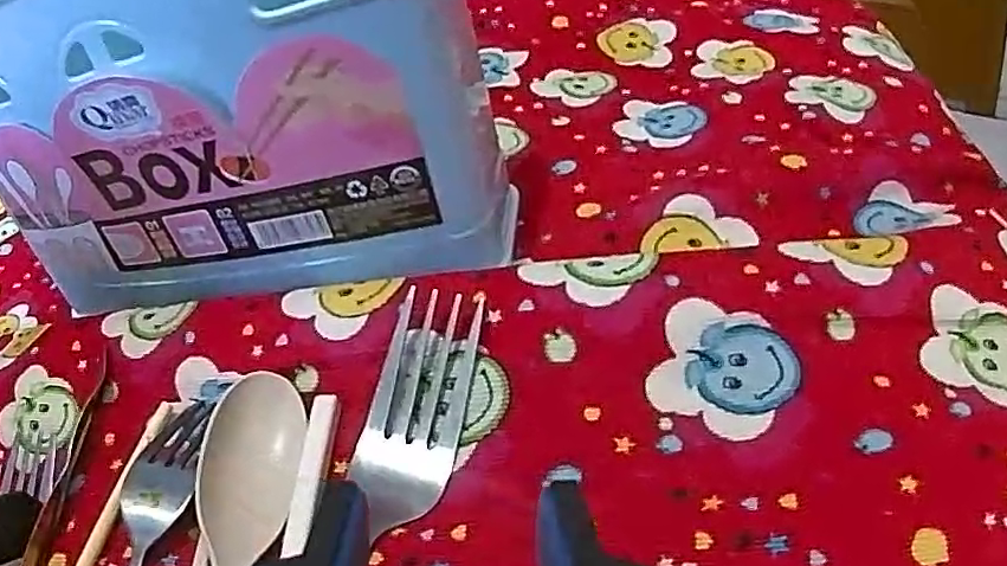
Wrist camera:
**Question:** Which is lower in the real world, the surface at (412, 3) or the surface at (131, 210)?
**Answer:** The surface at (131, 210)

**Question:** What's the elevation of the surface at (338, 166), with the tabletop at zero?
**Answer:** About 0.047 m

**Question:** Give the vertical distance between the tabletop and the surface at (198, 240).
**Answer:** About 0.032 m

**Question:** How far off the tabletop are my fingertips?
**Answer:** About 0.031 m

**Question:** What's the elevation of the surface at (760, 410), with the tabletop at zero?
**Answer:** About 0.000 m

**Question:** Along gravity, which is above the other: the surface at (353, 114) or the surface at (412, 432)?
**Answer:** The surface at (353, 114)

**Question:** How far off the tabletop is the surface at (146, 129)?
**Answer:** About 0.079 m

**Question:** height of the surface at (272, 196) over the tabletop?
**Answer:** About 0.043 m

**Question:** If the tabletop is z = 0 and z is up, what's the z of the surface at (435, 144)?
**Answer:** About 0.046 m

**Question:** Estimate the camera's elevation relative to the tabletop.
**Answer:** About 0.141 m

